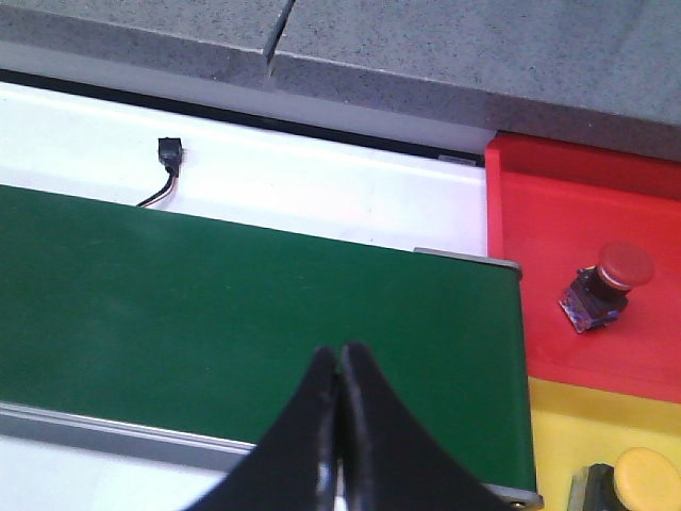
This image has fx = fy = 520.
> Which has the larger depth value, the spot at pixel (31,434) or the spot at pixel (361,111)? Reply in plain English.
It's the spot at pixel (361,111).
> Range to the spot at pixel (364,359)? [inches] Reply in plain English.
That's 4 inches.
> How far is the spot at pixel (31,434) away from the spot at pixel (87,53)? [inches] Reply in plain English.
Somewhere around 13 inches.
